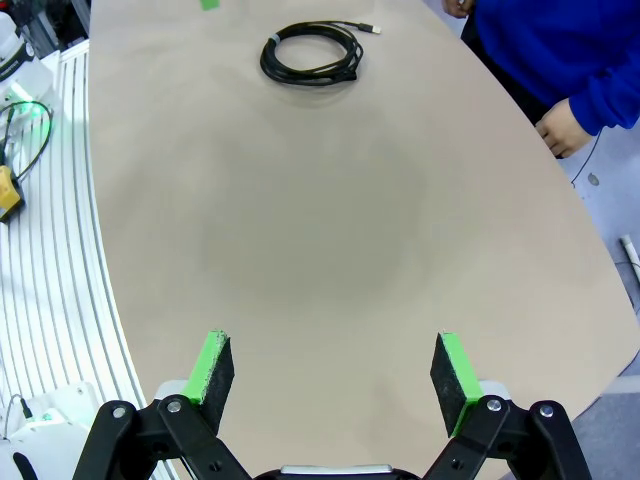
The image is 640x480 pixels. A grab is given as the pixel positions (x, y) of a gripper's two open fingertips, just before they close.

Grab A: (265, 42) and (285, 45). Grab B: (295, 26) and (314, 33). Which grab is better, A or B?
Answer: A

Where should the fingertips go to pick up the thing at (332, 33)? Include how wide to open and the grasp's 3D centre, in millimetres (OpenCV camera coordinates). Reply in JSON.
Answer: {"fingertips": [[338, 52], [368, 54]], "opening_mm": 45, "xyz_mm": [48, -281, 473]}

